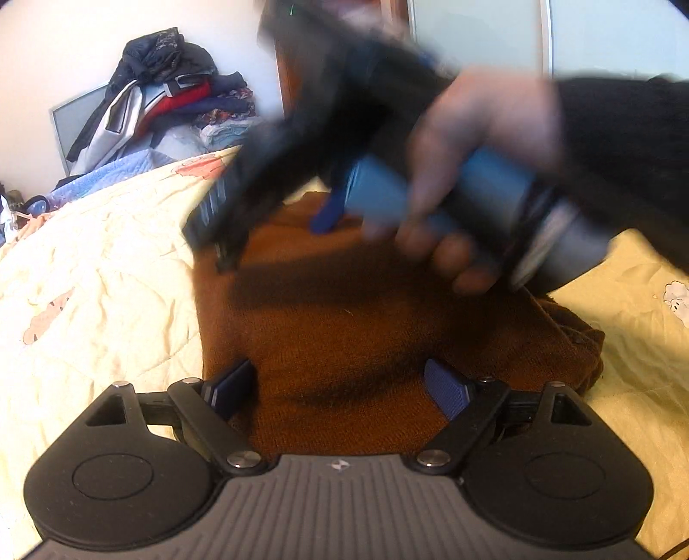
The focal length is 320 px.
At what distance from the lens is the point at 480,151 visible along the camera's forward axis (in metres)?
0.105

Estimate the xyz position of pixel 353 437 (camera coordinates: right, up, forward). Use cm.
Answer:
(0.6, -6.3, 12.5)

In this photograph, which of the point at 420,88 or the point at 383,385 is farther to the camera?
the point at 383,385

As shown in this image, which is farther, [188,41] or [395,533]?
[188,41]

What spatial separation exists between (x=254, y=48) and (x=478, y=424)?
8.366 ft

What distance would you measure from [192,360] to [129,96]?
188.3cm

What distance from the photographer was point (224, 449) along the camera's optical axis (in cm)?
6.3

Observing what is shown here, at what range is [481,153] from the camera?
10.5 cm

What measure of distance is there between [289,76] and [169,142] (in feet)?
3.492

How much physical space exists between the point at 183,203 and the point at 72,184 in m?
0.715

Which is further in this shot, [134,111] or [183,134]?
[183,134]

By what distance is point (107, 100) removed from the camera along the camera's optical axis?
1.300m

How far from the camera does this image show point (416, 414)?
5.09 inches

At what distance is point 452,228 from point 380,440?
0.094 metres

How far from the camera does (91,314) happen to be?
0.733 ft

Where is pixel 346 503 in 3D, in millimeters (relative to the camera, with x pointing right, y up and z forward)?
(1, -39, 48)

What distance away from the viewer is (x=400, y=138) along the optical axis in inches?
4.61

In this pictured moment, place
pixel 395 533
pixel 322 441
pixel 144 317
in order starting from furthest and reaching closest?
pixel 144 317 → pixel 322 441 → pixel 395 533

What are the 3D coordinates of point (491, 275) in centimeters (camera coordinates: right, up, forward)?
(6.7, 0.5, 13.1)

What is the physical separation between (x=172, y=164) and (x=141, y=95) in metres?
1.349

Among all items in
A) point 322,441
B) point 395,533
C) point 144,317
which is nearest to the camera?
point 395,533

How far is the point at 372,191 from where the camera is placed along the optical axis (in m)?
0.136

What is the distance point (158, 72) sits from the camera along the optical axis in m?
1.306
